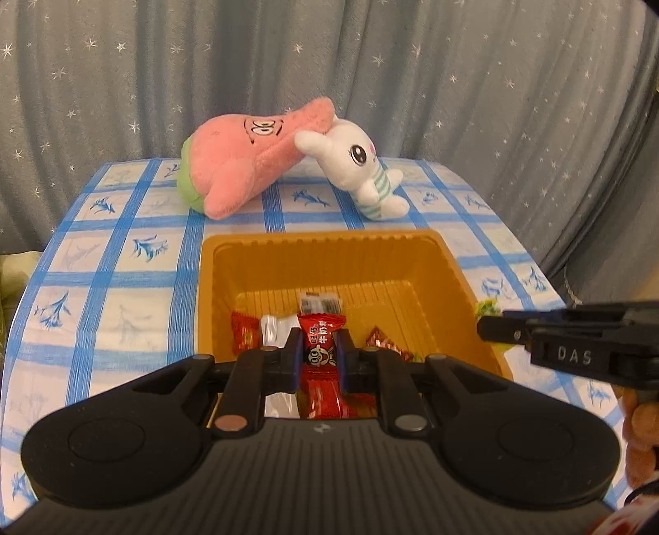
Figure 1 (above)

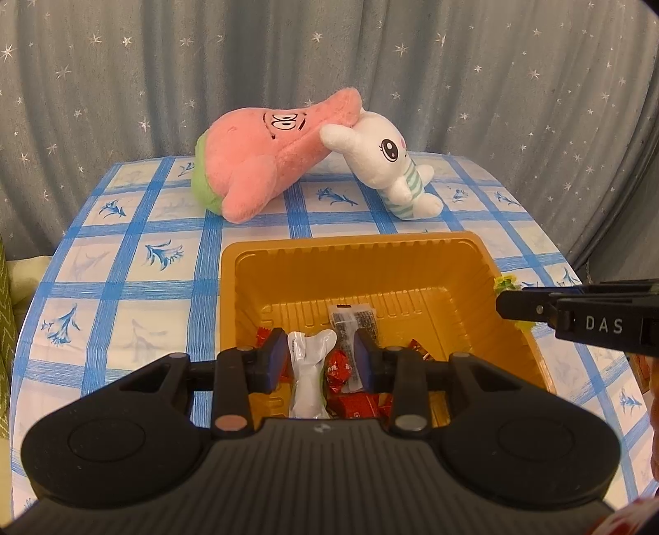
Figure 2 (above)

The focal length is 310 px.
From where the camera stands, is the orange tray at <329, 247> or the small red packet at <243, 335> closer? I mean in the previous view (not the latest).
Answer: The small red packet.
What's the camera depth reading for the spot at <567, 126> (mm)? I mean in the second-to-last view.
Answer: ~700mm.
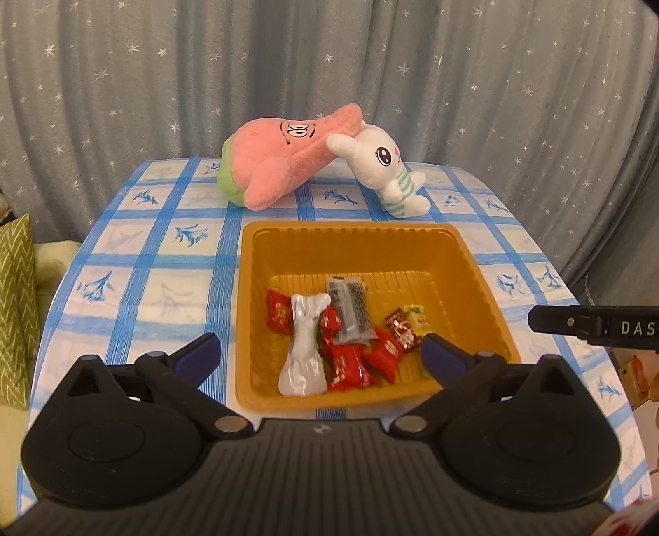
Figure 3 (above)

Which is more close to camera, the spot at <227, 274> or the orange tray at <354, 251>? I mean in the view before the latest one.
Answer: The spot at <227, 274>.
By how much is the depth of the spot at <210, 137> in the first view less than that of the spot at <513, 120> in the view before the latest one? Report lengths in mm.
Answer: 244mm.
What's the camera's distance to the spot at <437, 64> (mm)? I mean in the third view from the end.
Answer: ~561mm.
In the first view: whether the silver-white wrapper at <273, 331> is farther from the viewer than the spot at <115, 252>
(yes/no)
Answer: No.
